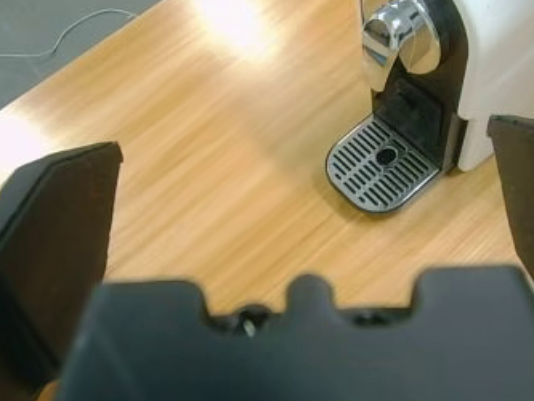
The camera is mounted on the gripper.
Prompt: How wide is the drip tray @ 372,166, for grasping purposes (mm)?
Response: 79 mm

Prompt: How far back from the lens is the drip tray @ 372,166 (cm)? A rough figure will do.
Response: 42 cm

